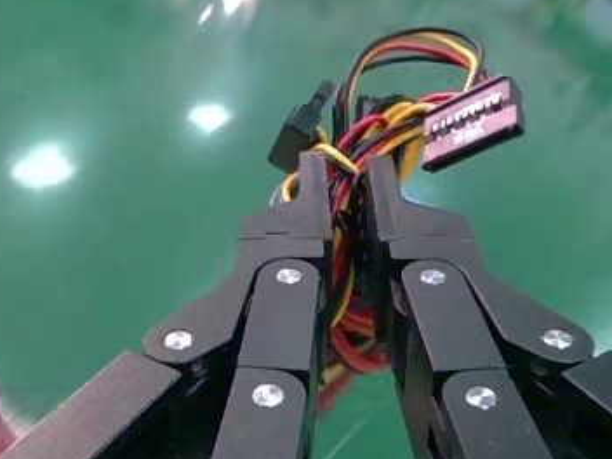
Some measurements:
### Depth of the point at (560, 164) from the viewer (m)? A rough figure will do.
2.89 m.

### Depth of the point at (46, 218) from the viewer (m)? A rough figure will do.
1.77 m.

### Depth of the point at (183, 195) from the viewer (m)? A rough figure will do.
1.98 m.

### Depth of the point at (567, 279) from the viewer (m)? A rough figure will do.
2.33 m.

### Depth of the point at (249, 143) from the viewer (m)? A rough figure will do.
2.25 m.

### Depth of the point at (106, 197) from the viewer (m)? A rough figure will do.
1.89 m.

